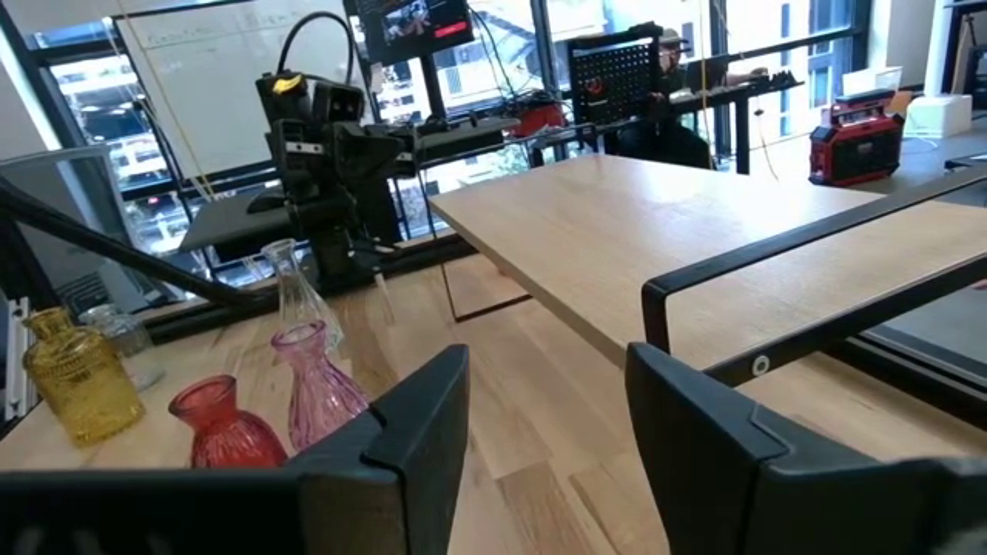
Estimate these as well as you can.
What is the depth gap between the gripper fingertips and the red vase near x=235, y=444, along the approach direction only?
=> Approx. 14.5 cm
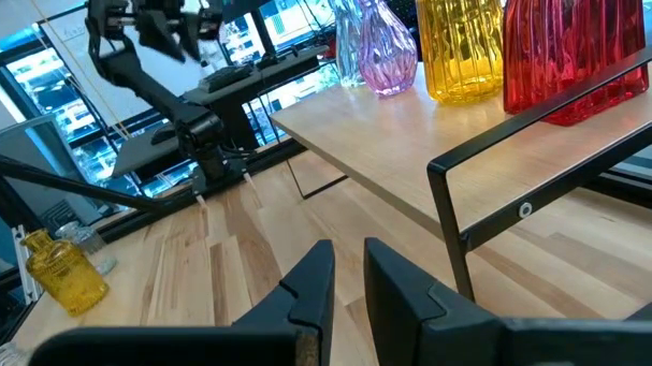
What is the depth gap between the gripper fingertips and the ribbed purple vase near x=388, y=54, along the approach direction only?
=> Approx. 28.2 cm
